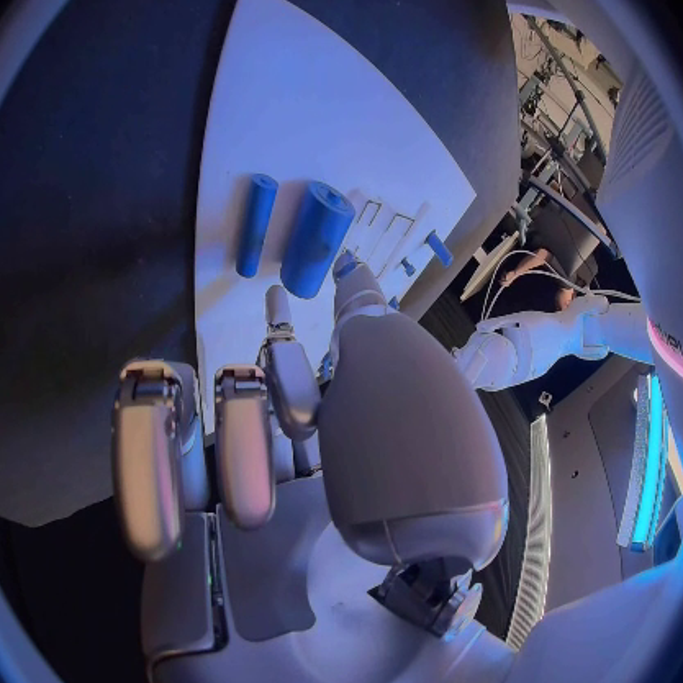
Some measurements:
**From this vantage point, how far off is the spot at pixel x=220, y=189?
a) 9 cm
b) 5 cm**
a

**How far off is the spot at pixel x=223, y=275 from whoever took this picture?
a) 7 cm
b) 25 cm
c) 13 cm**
c

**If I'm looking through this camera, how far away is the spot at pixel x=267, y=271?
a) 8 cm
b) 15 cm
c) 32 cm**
b

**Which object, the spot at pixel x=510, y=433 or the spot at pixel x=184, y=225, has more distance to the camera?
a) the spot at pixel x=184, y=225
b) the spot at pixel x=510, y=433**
b

